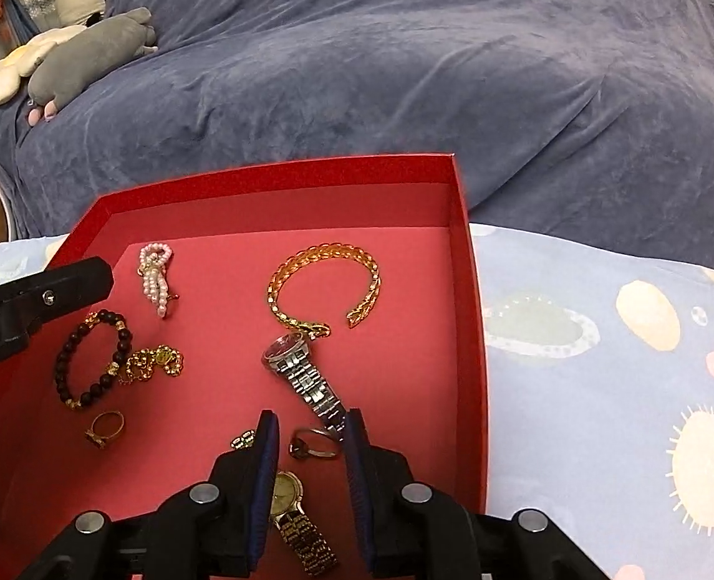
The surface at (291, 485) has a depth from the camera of 0.13 m.
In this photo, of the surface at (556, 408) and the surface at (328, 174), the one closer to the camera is the surface at (556, 408).
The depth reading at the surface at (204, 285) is 0.22 m.
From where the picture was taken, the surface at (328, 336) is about 0.18 m away.
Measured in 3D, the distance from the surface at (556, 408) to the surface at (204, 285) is 0.20 m.
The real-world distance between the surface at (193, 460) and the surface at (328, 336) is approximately 0.09 m.
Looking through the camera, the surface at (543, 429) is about 0.14 m away.
